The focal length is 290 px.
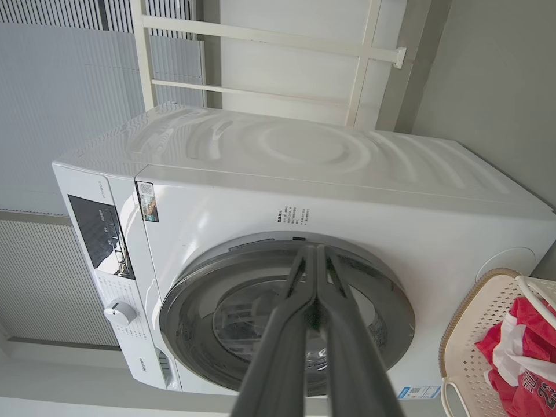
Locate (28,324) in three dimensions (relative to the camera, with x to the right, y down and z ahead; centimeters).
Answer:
(-166.7, 77.6, 197.9)

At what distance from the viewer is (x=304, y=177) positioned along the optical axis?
442 millimetres

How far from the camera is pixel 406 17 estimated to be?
974 mm

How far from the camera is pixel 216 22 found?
105.1 cm

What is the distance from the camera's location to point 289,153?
0.520 metres

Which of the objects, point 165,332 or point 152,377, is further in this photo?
point 152,377

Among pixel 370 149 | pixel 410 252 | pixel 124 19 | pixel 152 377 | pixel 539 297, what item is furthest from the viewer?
pixel 124 19

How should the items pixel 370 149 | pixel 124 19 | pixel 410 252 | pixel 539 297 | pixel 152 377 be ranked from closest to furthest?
pixel 539 297 < pixel 410 252 < pixel 370 149 < pixel 152 377 < pixel 124 19

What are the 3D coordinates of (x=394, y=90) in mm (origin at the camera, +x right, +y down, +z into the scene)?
(442, -450, 1039)

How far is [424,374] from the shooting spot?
0.632 m

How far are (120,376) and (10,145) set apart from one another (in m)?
1.495

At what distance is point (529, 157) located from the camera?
1.666 ft

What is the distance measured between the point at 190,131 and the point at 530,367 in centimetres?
66.4

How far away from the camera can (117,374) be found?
1916 mm

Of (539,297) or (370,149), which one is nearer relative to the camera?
(539,297)

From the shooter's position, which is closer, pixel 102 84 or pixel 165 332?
pixel 165 332

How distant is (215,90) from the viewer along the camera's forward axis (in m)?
1.121

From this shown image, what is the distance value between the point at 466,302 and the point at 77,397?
2279 mm

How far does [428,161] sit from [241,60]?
0.846 metres

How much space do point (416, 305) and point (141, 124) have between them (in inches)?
25.10

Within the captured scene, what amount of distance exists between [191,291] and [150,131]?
31.0 centimetres

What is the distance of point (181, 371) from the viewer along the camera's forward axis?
646 mm

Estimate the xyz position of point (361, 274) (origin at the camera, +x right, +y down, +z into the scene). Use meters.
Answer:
(0.123, 0.097, 0.411)
